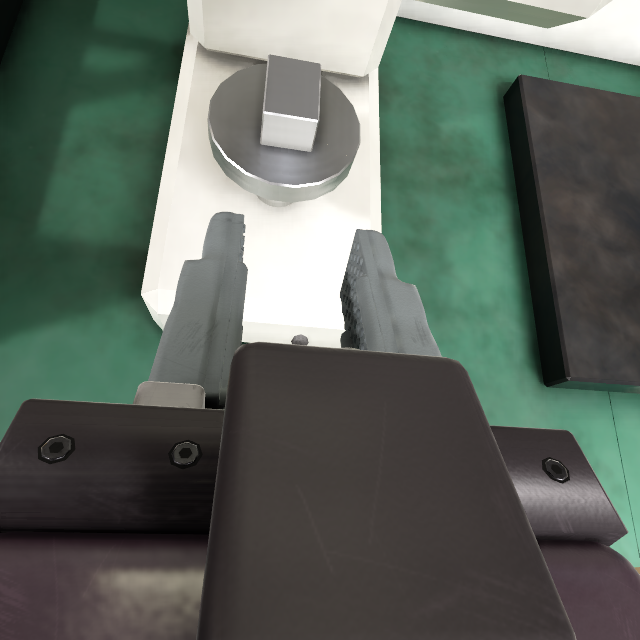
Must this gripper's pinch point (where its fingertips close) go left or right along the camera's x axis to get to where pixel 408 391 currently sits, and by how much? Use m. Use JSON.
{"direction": "right", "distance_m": 0.019}

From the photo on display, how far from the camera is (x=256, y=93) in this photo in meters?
0.32

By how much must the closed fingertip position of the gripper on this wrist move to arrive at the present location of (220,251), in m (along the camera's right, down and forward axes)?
(-0.019, 0.003, -0.031)

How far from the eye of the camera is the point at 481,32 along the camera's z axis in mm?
642

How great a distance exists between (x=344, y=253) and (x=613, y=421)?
0.35 meters

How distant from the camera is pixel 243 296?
0.12 metres

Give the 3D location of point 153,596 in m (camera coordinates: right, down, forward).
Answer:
(-0.019, 0.032, 0.052)

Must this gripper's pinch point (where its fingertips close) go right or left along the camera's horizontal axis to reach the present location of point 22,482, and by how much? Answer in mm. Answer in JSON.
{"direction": "left", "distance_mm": 31}

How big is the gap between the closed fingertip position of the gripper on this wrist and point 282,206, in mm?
243

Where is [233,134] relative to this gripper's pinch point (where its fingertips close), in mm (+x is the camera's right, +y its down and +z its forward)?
(-51, -105, 151)

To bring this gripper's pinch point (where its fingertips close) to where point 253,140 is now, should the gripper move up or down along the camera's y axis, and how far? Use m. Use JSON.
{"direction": "up", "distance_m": 0.101}

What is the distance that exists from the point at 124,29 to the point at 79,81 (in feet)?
0.31

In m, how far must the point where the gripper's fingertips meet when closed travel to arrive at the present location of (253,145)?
0.18

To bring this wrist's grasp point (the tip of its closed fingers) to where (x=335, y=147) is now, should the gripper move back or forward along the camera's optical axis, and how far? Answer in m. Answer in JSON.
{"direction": "forward", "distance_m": 0.163}

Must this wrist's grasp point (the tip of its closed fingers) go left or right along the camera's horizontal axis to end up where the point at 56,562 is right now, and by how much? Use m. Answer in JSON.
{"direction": "left", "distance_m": 0.023}

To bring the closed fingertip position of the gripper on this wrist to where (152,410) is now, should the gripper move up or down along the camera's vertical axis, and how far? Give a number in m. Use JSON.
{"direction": "down", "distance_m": 0.037}

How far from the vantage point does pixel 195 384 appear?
3.44 inches

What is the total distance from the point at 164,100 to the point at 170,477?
0.55 metres

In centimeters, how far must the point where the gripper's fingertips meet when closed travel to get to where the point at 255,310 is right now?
21.0

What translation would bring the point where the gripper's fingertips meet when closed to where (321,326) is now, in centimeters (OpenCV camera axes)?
(1.0, 2.8, 21.7)
